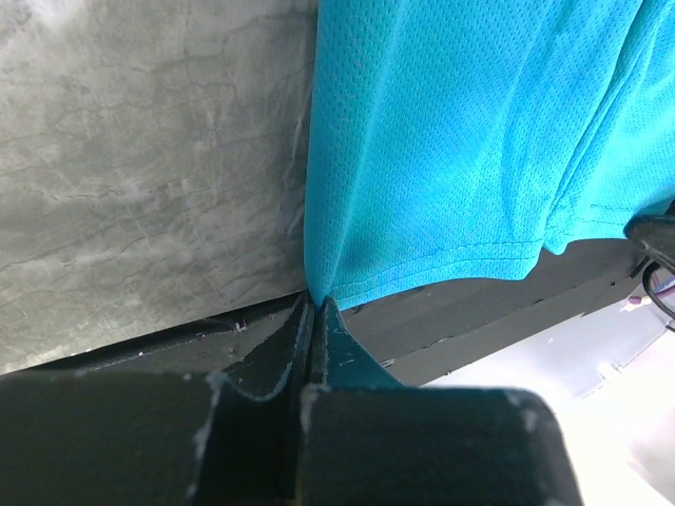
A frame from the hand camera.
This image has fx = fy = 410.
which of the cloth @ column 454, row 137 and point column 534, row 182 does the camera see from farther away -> Point column 534, row 182.
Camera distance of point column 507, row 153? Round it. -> 0.14 m.
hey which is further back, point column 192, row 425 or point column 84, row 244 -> Point column 84, row 244.
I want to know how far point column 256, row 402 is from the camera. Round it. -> 0.04 m.
